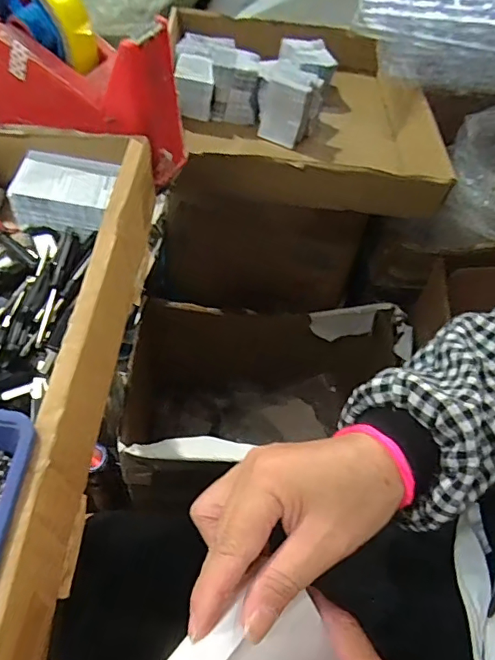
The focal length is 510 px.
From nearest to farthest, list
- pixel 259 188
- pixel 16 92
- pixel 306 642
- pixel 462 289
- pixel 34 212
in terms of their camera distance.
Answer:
pixel 306 642 → pixel 34 212 → pixel 16 92 → pixel 259 188 → pixel 462 289

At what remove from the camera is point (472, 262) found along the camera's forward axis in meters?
0.759

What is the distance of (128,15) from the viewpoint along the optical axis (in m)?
1.143

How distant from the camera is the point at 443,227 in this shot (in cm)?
76.2

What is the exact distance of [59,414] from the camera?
23.2cm

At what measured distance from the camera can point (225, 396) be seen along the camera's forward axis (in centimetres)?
101.8

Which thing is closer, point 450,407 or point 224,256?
point 450,407

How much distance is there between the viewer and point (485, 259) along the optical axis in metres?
0.757

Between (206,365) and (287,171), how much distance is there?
492 millimetres

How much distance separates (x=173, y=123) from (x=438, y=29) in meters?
0.493

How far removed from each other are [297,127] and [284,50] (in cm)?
19.1

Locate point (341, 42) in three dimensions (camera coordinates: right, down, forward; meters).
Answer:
(0.137, -0.424, 0.829)

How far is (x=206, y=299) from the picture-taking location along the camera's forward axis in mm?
936

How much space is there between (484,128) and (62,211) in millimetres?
648

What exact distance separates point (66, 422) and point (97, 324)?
0.198 ft

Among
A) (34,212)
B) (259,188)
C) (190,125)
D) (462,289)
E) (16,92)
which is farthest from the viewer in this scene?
(462,289)

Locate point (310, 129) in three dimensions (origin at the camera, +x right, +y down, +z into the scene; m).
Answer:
(0.085, -0.275, 0.756)

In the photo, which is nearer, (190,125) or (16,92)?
(16,92)

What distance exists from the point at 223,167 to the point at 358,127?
0.976ft

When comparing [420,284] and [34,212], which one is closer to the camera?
[34,212]

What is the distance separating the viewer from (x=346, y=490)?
23.6 cm

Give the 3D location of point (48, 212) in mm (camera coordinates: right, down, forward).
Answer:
(-136, -79, 348)

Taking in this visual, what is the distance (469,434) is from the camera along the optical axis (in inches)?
9.87
